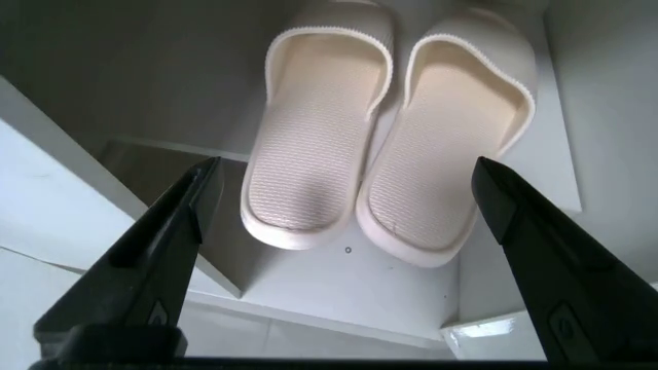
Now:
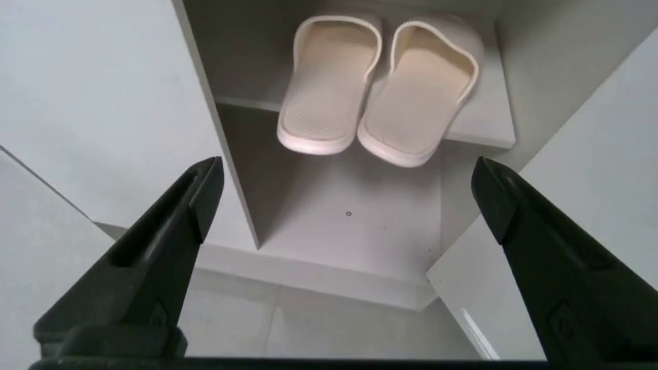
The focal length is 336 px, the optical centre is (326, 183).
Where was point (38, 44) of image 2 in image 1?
out of view
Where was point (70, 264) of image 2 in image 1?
[32, 296]
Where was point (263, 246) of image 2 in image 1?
[244, 295]
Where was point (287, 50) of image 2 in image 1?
[260, 65]
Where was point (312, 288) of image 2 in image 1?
[306, 324]
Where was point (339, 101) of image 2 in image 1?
[330, 157]
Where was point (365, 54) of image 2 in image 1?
[368, 76]
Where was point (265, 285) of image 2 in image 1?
[254, 318]
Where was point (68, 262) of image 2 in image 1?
[30, 294]
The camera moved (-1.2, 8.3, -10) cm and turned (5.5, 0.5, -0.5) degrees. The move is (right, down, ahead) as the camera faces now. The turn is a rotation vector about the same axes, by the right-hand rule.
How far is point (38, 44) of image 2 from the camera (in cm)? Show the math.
Same point in image 1: out of view, so can't triangulate
Depth ~ 23.5 cm
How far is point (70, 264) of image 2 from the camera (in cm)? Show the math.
Same point in image 1: (32, 296)
Lens distortion: small
Without the rotation = (32, 296) rotated by (-5.5, -0.5, 0.5) degrees = (14, 332)
Disparity in y = 332 - 264 = 68 px
Pixels from centre = 332 - 183 = 149 px
Depth = (focal length * move down - pixels from centre * move ahead) / disparity = (336 * 8.3 - 149 * (-10)) / 68 = (2788.8 - (-1490)) / 68 = 4278.8 / 68 = 62.9 cm
